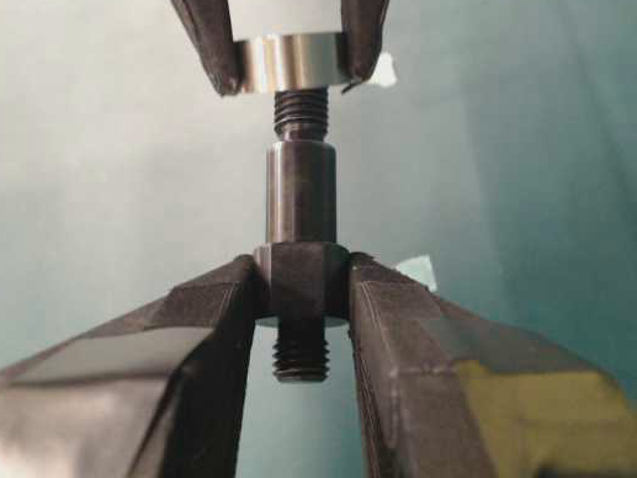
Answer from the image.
- Tell me how far into the scene point 235,102 sits, measured from the camera.
- It's 28.0 centimetres away.
- Which is at less depth: point 599,258 or point 195,211?
- Pretty sure it's point 599,258.
- Is the separation between point 429,230 and the camera under 50 centimetres? Reply YES or NO.
- YES
- From point 235,102, how far is point 569,336?
- About 13.7 centimetres.
